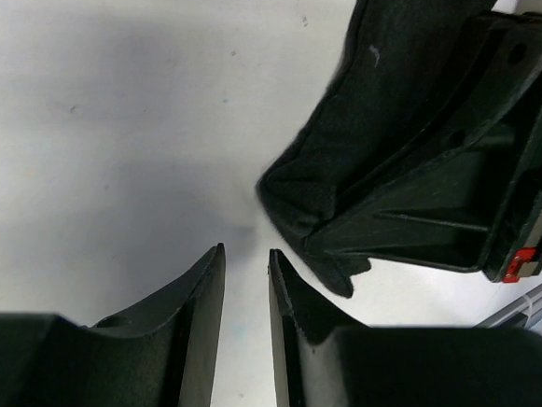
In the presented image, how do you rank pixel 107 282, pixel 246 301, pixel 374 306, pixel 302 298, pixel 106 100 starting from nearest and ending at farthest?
pixel 302 298 < pixel 106 100 < pixel 107 282 < pixel 246 301 < pixel 374 306

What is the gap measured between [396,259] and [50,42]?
0.524 feet

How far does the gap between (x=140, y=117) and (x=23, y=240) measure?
5.5 centimetres

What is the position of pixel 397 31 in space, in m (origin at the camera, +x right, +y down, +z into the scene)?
(0.059, -0.079, 0.171)

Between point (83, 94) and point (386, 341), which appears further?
point (83, 94)

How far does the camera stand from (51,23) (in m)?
0.10

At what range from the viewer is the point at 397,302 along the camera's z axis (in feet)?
0.93

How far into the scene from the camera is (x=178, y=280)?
104 millimetres

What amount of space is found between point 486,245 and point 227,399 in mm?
157

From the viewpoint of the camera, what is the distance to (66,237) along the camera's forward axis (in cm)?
12.3

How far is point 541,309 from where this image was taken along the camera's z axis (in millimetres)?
563

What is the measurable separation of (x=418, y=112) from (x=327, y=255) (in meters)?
0.08

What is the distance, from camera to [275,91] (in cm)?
15.2

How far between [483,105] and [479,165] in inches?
1.09

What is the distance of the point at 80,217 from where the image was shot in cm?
12.3

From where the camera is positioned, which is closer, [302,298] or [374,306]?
[302,298]

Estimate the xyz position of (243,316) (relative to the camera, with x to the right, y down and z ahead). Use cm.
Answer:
(-1.5, 5.9, 18.7)

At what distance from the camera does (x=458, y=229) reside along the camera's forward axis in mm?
171

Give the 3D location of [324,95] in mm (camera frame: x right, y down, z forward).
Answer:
(24, -49, 167)

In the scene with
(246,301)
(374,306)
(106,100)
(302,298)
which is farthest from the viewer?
(374,306)

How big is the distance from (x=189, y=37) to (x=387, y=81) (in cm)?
10.0

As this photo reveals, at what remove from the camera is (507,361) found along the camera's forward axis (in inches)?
1.26

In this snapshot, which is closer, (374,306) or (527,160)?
(527,160)
